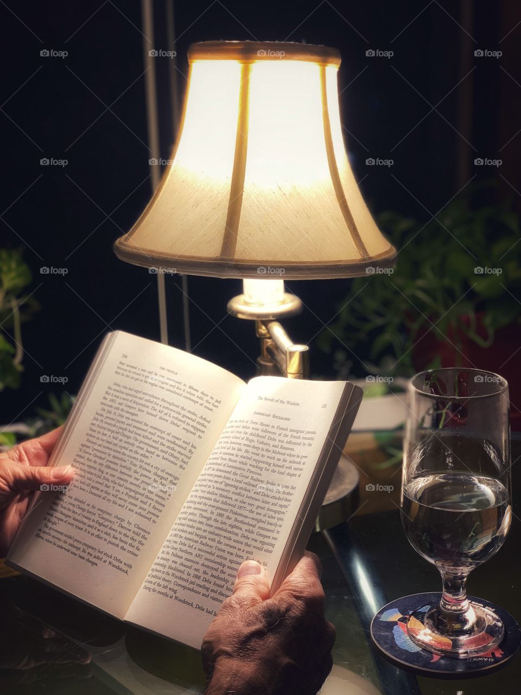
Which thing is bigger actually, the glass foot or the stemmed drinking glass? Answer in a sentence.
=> The stemmed drinking glass is larger.
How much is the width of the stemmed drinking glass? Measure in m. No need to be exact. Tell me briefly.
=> Looks like 0.07 m.
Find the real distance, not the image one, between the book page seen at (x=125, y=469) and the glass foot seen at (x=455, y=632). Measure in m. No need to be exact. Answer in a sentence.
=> The distance is about 0.27 m.
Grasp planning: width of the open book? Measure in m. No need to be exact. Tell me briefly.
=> The open book: about 0.28 m.
